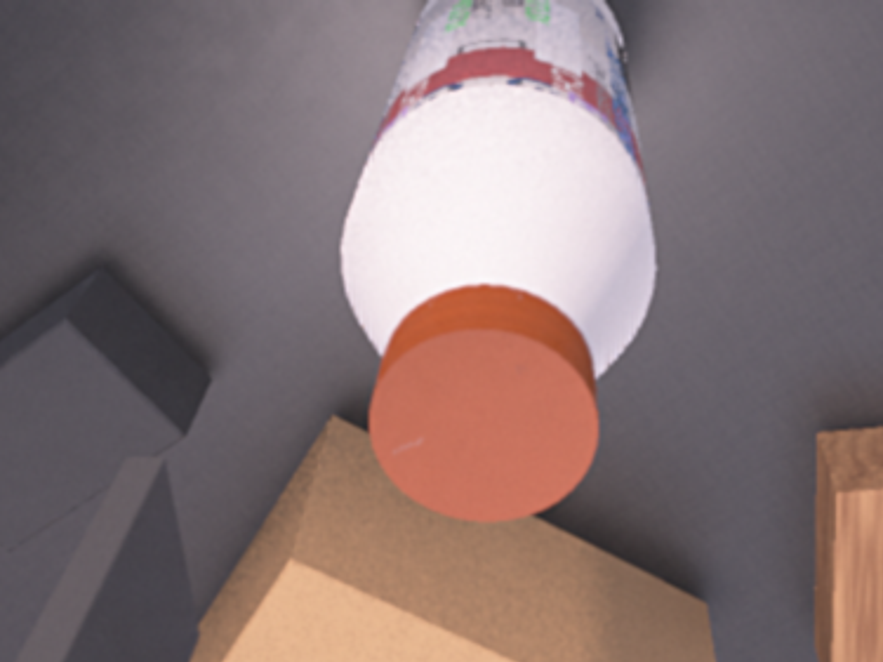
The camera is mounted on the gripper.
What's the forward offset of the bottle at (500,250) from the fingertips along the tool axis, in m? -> Estimated 0.059 m.
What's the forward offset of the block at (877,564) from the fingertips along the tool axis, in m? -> Estimated 0.168 m.
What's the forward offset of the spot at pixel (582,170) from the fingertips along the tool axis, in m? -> Estimated 0.079 m.
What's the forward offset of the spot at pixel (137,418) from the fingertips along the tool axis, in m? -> Estimated 0.166 m.
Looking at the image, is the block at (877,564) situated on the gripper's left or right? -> Hmm, right.
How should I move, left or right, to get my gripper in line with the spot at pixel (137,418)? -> Confirmed: left.
